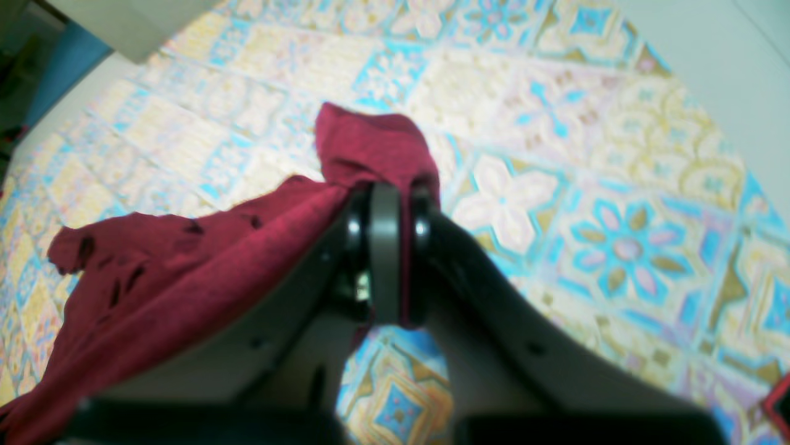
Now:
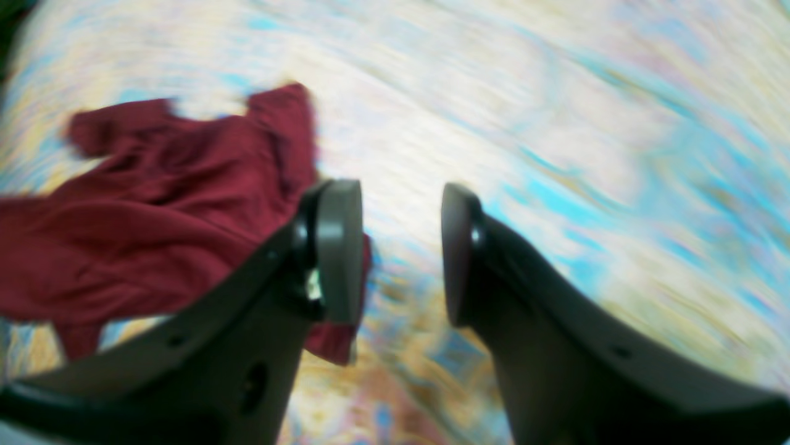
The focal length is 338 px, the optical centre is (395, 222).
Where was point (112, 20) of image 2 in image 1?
[106, 146]
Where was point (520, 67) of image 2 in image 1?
[439, 156]
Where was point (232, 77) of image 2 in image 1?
[208, 185]
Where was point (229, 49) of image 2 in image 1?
[206, 162]
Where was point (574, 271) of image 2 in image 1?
hidden
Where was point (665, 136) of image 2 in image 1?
[557, 198]
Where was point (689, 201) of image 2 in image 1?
[585, 249]
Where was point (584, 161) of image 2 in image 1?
[498, 226]
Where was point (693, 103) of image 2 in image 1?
[573, 171]
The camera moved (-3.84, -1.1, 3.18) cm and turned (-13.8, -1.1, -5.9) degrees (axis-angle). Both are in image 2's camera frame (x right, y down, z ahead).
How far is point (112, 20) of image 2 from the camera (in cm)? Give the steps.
In image 1: (106, 146)
Lens distortion: small
Without the rotation = (106, 146) rotated by (13.8, 1.1, 5.9) degrees = (103, 23)
Parallax in x = 103 - 112 = -9 px, too small to triangulate
Depth by eye ≈ 53.2 cm
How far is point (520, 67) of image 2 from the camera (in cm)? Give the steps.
In image 1: (439, 156)
Lens distortion: small
Without the rotation = (439, 156) rotated by (13.8, 1.1, 5.9) degrees = (461, 71)
Parallax in x = 461 - 520 = -59 px
Pixels from centre = 461 - 395 = 66 px
Depth = (focal length * move right - pixels from centre * move ahead) / parallax = (338 * (-3.84) - 66 * 3.18) / (-59) = (-1297.92 - 209.88) / (-59) = -1507.8 / (-59) = 25.6 cm
